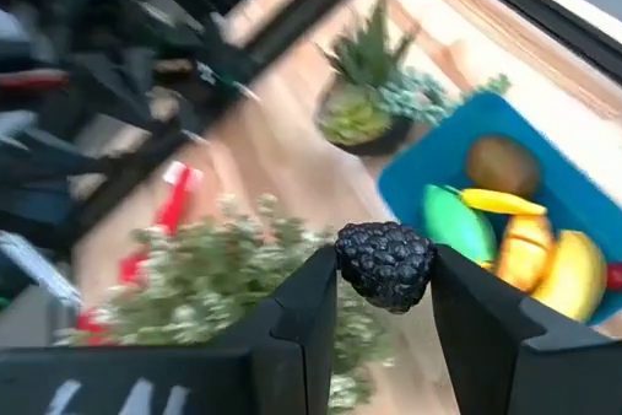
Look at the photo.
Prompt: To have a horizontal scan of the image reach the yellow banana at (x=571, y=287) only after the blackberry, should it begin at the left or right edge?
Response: Left.

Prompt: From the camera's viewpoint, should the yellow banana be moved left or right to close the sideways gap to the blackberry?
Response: Left.

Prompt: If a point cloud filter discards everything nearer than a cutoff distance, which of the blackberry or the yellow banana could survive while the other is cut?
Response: The yellow banana.

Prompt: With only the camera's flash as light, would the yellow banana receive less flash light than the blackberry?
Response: Yes.

